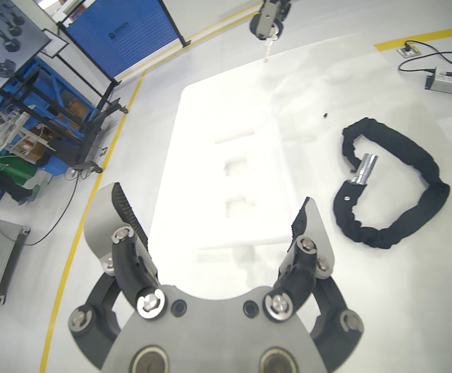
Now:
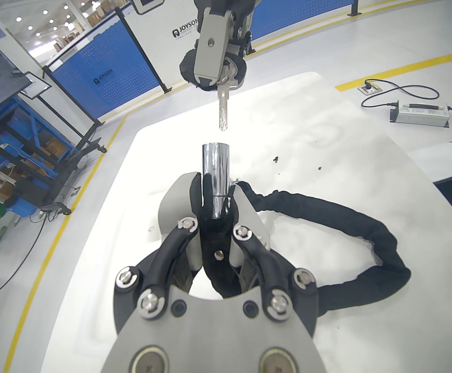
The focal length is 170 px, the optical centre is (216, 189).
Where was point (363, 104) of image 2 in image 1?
[400, 67]
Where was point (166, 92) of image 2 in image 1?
[184, 45]
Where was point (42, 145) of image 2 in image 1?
[65, 106]
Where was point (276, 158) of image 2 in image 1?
[325, 114]
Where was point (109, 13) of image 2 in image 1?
out of view
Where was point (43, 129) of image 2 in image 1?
[64, 90]
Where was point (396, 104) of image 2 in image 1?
[433, 70]
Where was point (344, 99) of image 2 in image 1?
[387, 65]
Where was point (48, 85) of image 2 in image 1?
[65, 42]
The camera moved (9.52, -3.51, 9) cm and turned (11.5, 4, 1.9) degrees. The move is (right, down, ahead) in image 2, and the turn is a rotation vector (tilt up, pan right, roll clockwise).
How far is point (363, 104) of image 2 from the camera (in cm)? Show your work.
Match in image 1: (400, 67)
Lens distortion: too large to triangulate
Estimated depth: about 108.7 cm
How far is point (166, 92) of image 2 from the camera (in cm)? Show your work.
Match in image 1: (184, 45)
Lens distortion: too large to triangulate
Estimated depth: about 277.7 cm
